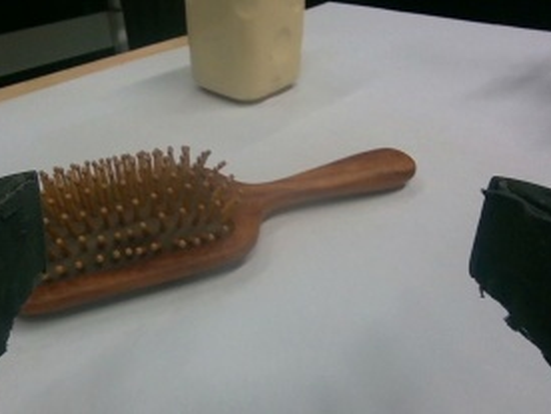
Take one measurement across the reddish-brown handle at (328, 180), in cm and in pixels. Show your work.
Physical span: about 2.1 cm
Edges: (325, 164), (332, 197)
Span in pixels = sqrt((332 - 325)^2 + (197 - 164)^2) = 34 px
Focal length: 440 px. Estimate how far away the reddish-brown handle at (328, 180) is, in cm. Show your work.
Distance from the camera = focal length * physical span / span in pixels = 440 * 2.1 / 34 = 27.2 cm
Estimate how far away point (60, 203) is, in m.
0.205
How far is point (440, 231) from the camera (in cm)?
23.3
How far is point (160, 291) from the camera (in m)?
0.207
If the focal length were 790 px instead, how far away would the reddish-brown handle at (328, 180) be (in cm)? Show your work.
Distance from the camera = focal length * physical span / span in pixels = 790 * 2.1 / 34 = 48.8 cm
